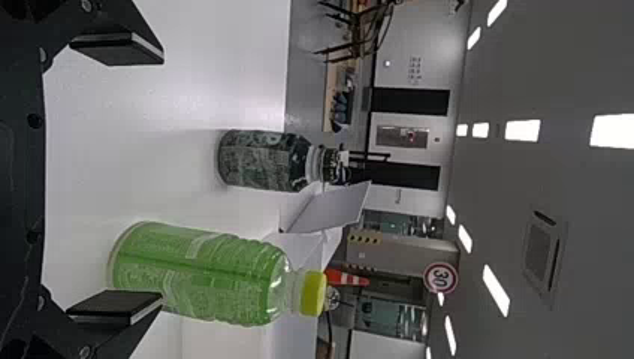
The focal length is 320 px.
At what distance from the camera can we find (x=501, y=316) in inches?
179.94

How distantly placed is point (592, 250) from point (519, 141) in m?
2.052

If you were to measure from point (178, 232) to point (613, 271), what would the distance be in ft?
11.383

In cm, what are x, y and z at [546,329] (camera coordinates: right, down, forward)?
(245.7, 162.7, 343.4)

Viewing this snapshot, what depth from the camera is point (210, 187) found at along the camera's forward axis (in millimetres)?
353

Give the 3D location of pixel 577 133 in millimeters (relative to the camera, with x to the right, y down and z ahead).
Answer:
(2563, -438, 3151)

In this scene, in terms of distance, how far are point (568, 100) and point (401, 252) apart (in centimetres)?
504.7

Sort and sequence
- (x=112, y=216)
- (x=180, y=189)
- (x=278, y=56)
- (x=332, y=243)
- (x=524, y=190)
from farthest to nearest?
(x=524, y=190)
(x=332, y=243)
(x=278, y=56)
(x=180, y=189)
(x=112, y=216)

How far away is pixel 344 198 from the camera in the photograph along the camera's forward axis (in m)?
1.134

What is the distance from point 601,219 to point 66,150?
143.21 inches

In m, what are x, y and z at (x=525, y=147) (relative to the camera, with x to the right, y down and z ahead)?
(2.759, -0.412, 4.256)

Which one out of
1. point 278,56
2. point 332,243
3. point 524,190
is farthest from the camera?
point 524,190

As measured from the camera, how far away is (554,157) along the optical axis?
3.552 metres

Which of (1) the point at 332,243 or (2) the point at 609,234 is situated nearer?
(1) the point at 332,243

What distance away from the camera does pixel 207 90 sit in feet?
1.089

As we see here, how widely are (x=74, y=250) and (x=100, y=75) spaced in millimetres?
116

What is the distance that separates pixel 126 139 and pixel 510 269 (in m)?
5.239

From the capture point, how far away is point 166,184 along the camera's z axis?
286 millimetres

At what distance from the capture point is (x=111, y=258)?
0.234 m

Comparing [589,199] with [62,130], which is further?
[589,199]

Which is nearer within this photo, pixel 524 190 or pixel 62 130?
pixel 62 130

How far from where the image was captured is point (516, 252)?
429.5 centimetres

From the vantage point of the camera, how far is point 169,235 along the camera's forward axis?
240 millimetres
